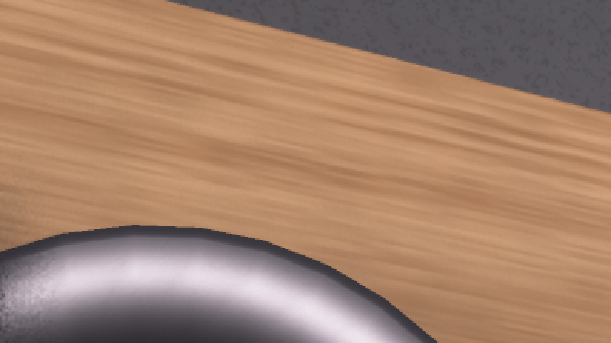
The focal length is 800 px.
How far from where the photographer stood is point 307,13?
120.3 centimetres

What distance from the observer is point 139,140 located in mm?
213

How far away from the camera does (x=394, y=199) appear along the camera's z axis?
0.746ft

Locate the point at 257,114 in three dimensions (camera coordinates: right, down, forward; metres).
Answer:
(-0.013, -0.016, 0.226)

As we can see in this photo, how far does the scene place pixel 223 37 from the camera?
0.763 feet

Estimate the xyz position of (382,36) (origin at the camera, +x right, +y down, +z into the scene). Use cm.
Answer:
(11.5, -20.3, 122.5)

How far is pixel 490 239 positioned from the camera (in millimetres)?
231

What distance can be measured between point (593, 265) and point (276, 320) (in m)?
0.103

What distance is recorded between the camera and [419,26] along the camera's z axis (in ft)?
4.105

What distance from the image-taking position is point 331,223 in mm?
219

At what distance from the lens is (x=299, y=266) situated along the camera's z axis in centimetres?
18.9

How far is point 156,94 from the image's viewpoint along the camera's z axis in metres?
0.219

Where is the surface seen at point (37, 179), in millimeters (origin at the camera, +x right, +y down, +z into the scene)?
(-68, 2, 201)
